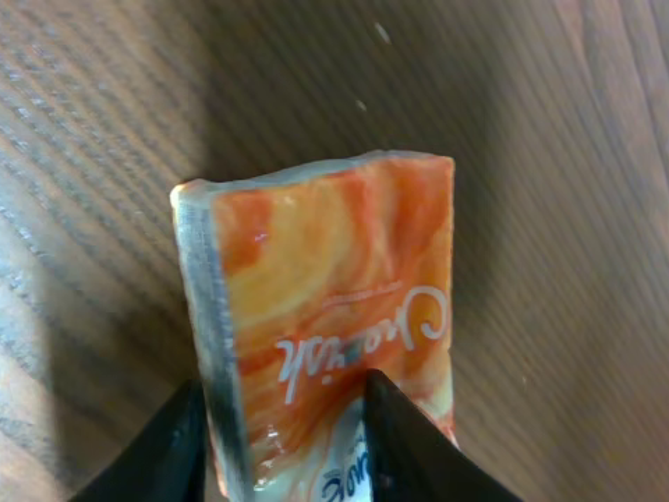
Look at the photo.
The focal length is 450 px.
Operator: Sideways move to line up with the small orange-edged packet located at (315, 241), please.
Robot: right: 0.008 metres
